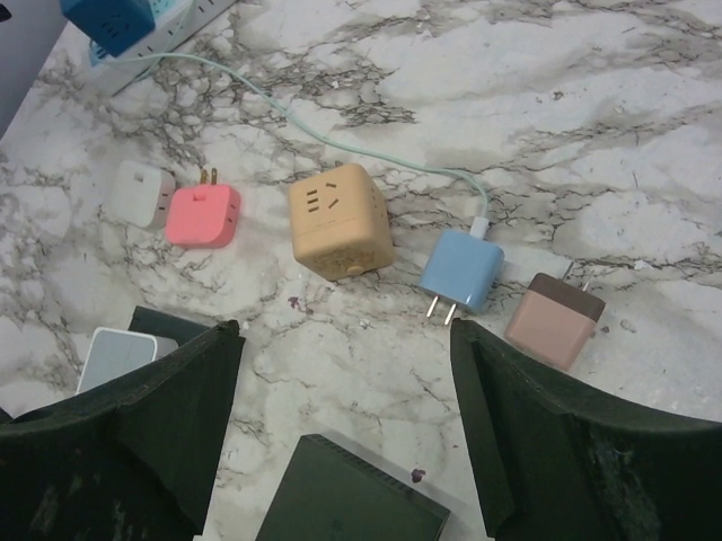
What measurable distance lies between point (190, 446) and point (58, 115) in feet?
1.952

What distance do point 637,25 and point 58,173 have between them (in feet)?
1.910

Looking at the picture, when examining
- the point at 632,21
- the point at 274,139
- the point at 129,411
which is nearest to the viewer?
the point at 129,411

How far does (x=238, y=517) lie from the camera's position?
1.016 ft

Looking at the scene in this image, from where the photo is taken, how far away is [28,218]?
1.641 feet

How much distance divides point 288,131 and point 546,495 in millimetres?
373

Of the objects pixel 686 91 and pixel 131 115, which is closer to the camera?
pixel 686 91

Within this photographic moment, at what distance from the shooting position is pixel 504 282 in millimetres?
289

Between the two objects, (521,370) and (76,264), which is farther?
(76,264)

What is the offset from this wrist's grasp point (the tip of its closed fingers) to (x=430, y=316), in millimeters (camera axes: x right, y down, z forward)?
(50, 9, 151)

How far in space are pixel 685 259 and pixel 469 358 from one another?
0.207 m

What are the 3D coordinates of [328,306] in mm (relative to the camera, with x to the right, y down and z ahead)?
(-27, 24, 331)

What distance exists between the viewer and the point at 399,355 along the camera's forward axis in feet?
0.987

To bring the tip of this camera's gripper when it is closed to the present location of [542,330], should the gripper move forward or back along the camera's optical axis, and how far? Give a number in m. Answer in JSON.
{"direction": "forward", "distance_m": 0.099}

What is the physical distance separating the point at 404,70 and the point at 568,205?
0.178m

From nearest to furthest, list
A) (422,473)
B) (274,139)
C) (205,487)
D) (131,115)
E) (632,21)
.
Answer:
(205,487), (422,473), (632,21), (274,139), (131,115)

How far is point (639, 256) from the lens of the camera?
26.5cm

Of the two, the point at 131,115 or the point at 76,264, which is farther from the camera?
the point at 131,115

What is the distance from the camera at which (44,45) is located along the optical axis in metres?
0.624

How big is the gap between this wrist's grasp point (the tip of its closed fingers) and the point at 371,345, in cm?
16.4

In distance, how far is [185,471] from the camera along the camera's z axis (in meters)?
0.103

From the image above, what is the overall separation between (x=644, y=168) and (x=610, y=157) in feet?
0.070

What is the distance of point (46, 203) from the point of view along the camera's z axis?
0.496m

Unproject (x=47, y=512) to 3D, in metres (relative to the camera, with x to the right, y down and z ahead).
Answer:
(-0.045, 0.034, 0.061)

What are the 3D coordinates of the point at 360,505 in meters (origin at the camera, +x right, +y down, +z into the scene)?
(-0.002, 0.136, 0.258)

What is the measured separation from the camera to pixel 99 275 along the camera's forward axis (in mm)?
430

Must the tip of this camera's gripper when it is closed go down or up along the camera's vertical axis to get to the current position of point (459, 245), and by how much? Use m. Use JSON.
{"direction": "up", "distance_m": 0.037}
